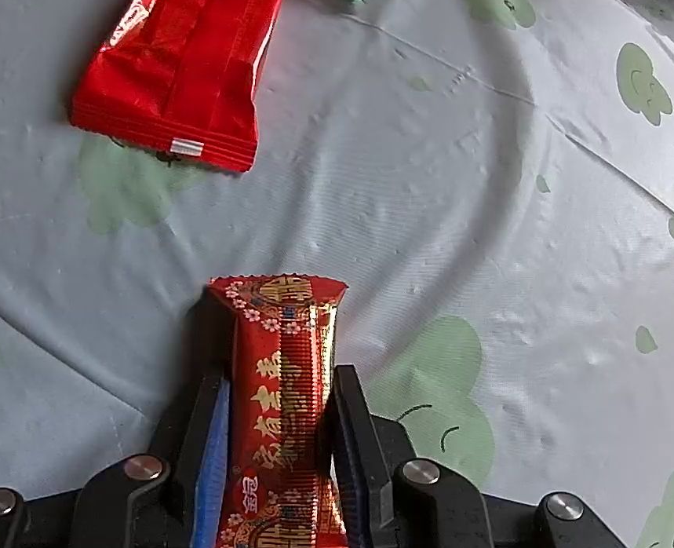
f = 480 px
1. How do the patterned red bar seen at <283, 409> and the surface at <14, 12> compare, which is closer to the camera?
the patterned red bar seen at <283, 409>
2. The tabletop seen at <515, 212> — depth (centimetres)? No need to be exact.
16 centimetres
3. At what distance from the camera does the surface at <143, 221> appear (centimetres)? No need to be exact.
13 centimetres
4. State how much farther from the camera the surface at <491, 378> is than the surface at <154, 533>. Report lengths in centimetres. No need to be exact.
7 centimetres
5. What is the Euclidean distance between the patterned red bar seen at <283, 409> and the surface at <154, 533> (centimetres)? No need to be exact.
5 centimetres
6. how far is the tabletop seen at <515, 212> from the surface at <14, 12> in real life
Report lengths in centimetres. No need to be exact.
21 centimetres
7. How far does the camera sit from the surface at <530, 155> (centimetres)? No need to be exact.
18 centimetres
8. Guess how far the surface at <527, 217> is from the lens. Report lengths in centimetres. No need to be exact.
16 centimetres
